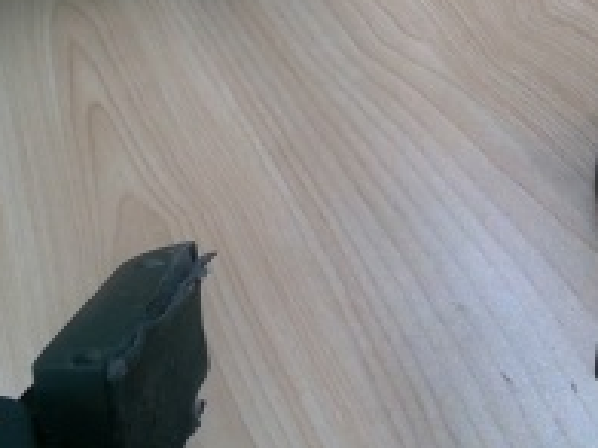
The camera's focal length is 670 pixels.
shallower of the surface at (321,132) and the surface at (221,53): the surface at (321,132)
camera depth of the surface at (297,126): 25.3 centimeters
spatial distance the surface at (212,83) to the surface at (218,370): 12.9 centimeters
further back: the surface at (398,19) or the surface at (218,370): the surface at (398,19)
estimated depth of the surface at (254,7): 30.3 centimeters
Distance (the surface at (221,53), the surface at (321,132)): 7.1 centimeters
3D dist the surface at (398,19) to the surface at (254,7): 6.8 centimeters
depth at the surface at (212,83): 27.9 centimeters
